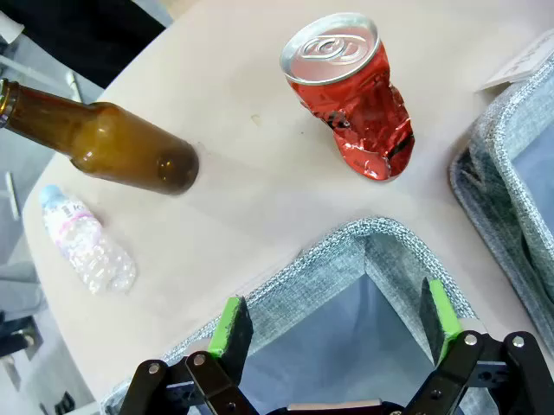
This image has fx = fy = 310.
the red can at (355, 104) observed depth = 0.145 metres
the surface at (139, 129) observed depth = 0.205 metres
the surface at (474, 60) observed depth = 0.221 metres
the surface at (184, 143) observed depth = 0.270 metres
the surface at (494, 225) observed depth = 0.198 metres
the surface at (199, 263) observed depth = 0.277 metres
